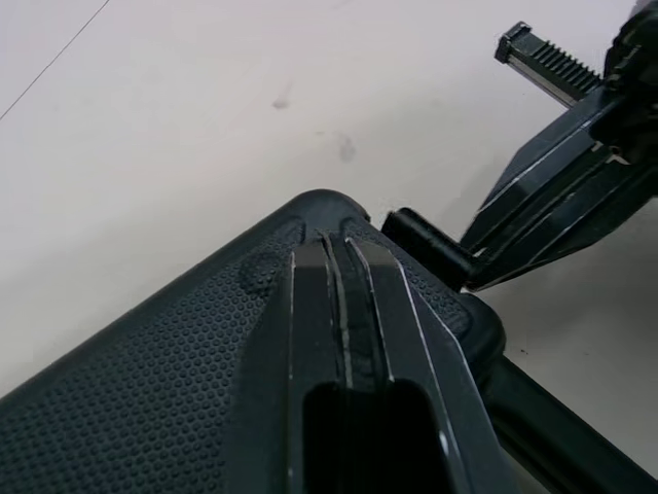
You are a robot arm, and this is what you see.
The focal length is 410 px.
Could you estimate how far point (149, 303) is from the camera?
approx. 9.7 cm
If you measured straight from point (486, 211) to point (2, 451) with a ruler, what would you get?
approx. 12.4 cm
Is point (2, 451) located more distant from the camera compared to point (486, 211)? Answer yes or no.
no
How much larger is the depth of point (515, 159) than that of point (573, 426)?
approx. 2.3 cm
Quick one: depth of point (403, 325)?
approx. 6.3 cm
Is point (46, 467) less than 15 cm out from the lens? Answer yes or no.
yes
